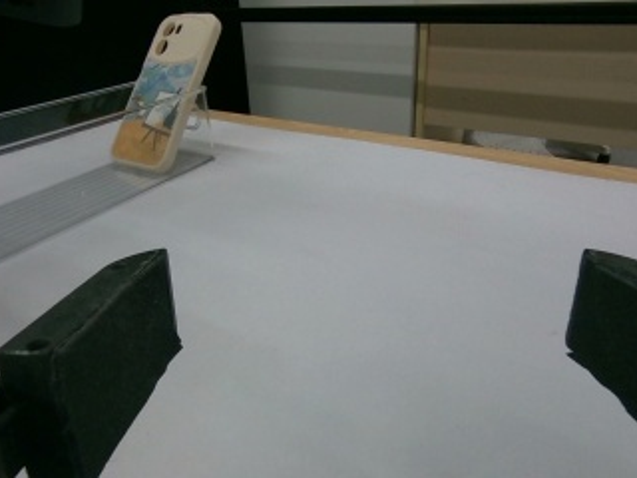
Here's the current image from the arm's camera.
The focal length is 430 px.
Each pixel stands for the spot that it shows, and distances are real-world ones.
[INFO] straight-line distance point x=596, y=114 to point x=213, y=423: 142.4 centimetres
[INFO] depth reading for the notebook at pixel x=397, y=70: not in the image
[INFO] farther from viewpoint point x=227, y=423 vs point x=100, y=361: point x=227, y=423
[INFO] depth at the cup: not in view
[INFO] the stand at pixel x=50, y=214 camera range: 35.9 centimetres
